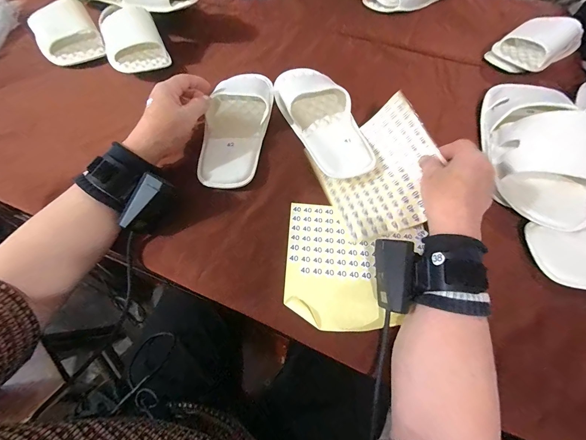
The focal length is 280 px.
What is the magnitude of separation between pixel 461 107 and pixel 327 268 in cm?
40.5

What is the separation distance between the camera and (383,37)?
637 mm

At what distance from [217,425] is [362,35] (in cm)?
76.5

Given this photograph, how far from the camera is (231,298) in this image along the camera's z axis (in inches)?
12.09

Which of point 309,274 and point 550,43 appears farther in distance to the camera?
point 550,43

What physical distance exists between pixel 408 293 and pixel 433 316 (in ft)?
0.090

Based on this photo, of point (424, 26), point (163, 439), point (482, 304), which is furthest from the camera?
point (424, 26)

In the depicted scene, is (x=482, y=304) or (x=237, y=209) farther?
(x=237, y=209)

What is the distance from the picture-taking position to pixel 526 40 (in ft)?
1.843

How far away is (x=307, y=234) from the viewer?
1.151 feet

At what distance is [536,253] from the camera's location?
0.345 m

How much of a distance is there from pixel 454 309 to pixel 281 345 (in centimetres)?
42.4

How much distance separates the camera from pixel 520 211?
0.364 metres

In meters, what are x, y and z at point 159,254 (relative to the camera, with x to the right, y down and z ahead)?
(-0.159, 0.041, 0.328)

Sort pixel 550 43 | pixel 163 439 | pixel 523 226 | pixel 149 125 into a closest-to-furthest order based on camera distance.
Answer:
1. pixel 163 439
2. pixel 149 125
3. pixel 523 226
4. pixel 550 43

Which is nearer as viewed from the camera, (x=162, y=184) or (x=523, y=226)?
(x=162, y=184)

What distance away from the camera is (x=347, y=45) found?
0.604m

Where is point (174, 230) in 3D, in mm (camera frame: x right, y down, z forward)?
(-147, 13, 344)

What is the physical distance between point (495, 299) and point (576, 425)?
0.118m

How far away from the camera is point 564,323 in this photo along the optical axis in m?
0.308

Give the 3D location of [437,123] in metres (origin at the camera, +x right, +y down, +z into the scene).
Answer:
(0.250, -0.166, 0.500)

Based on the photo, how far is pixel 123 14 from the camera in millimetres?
489

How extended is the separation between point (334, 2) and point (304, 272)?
0.693 m
